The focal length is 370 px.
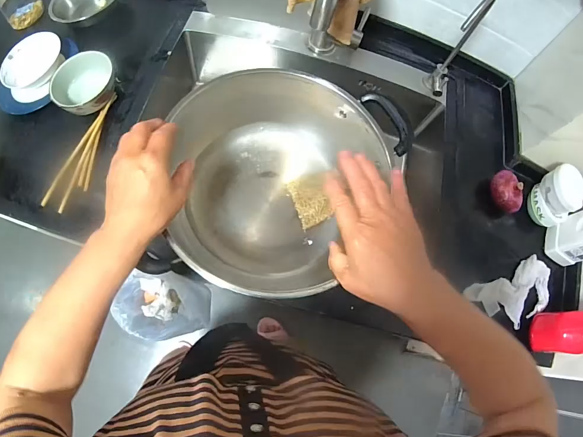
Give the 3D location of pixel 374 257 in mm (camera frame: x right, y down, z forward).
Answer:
(73, 33, 315)

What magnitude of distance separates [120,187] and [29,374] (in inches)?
7.25

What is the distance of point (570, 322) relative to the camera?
0.47 metres

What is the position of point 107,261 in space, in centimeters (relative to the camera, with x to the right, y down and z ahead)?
(-15.3, 3.5, 27.7)

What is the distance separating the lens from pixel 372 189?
0.35 m

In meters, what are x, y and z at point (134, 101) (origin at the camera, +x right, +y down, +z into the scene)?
(-0.271, -0.214, 0.585)

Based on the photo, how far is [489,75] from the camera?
68.5 centimetres

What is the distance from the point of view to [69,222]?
53.3 centimetres

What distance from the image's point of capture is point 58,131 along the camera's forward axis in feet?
1.79

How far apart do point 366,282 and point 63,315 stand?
0.27 metres

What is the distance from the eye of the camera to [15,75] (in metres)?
0.53

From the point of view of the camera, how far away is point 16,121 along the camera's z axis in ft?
1.78

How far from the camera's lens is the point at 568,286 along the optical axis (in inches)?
23.59

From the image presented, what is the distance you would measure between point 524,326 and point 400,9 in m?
0.66

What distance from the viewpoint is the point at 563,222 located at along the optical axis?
22.63 inches

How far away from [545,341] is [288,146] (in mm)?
562

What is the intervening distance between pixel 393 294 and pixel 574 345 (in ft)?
1.46
